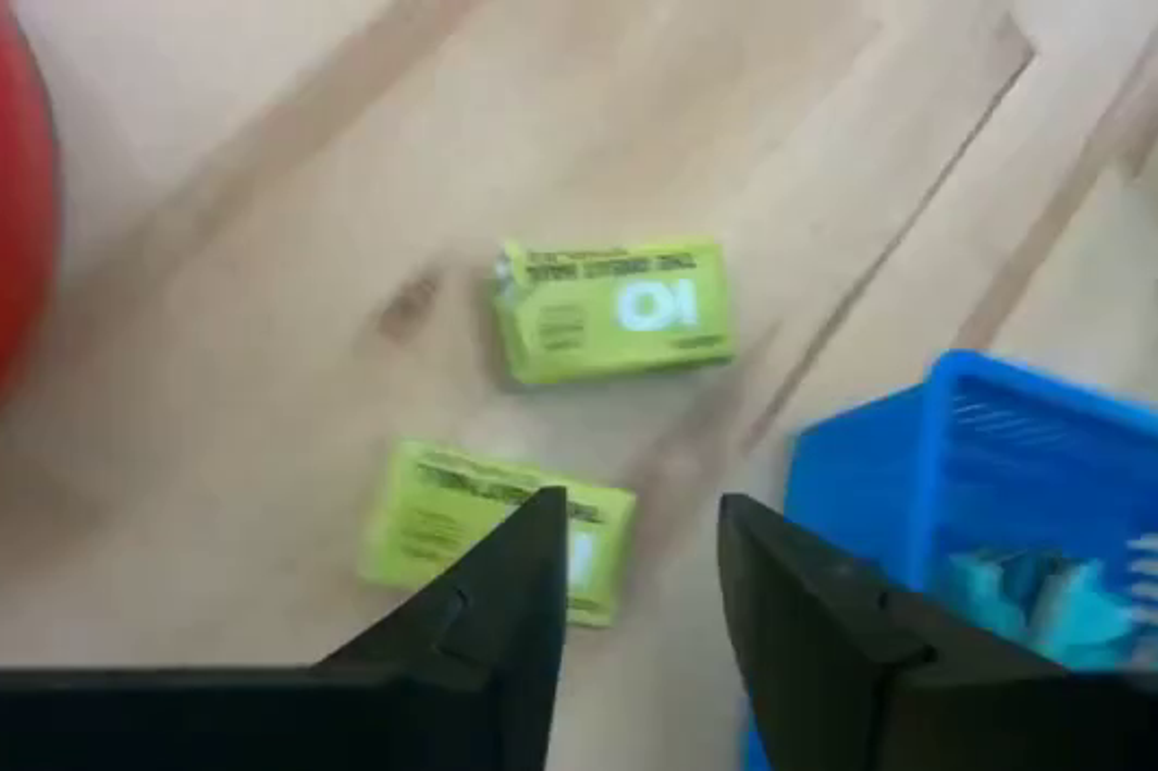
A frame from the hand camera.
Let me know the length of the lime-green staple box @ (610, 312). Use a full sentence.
Along its longest axis, the lime-green staple box @ (610, 312) measures 6.7 cm.

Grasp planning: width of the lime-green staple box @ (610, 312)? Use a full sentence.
In reality, the lime-green staple box @ (610, 312) is 3.4 cm wide.

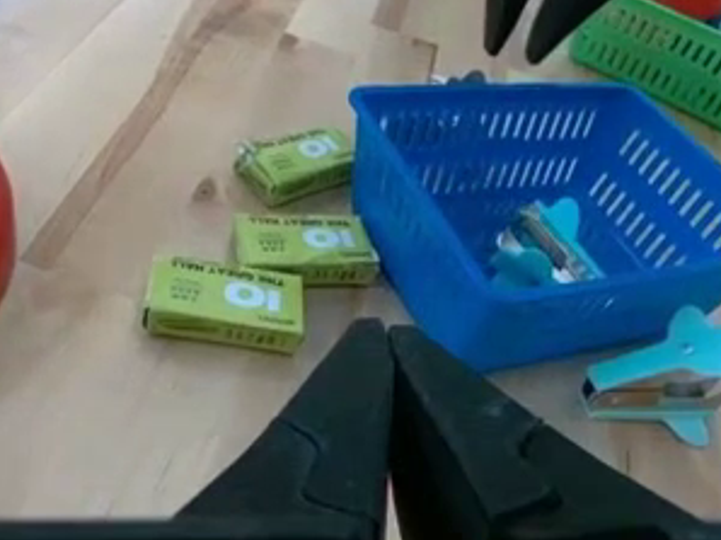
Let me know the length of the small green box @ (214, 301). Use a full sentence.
Along its longest axis, the small green box @ (214, 301) measures 5.9 cm.

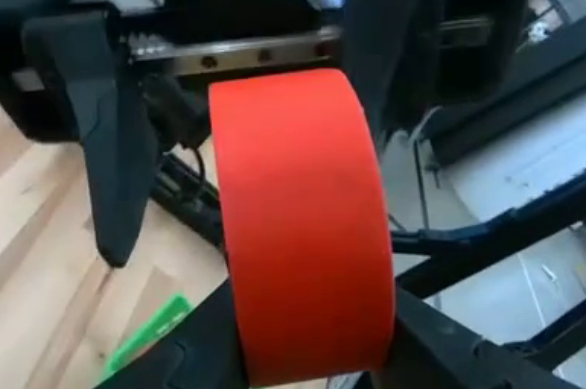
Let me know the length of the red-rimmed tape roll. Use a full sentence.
Along its longest axis, the red-rimmed tape roll measures 5.6 cm.

